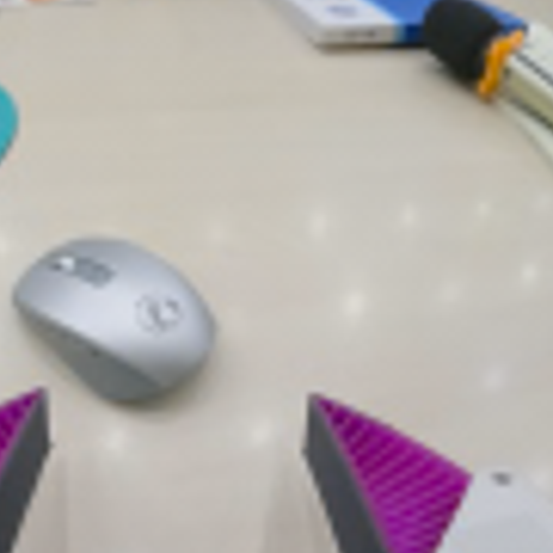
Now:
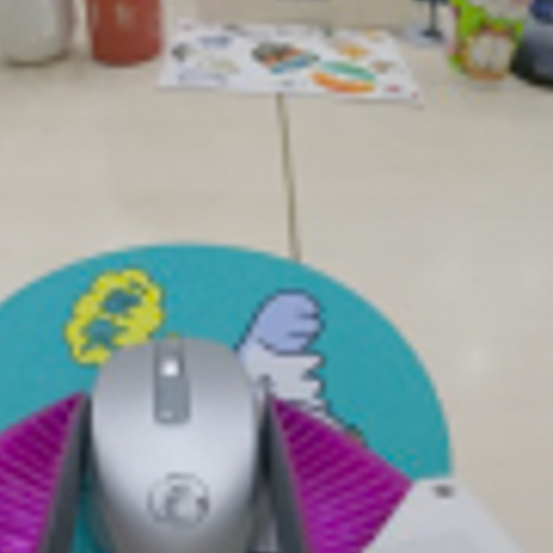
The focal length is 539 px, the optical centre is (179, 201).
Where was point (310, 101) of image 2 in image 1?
[16, 9]
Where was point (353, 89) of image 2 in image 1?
out of view
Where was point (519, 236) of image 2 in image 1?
[118, 51]
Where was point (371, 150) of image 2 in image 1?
[40, 26]
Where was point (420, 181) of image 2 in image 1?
[64, 35]
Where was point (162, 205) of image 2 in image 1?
out of view
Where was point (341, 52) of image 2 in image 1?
out of view
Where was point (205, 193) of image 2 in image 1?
out of view
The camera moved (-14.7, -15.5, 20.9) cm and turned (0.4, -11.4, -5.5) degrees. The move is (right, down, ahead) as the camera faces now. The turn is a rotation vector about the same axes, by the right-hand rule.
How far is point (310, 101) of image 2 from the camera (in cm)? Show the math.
Same point in image 1: (16, 9)
Lens distortion: too large to triangulate
Depth by eye ~ 39.1 cm
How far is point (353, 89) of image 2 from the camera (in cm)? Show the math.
Same point in image 1: out of view, so can't triangulate
Depth by eye ~ 40.4 cm
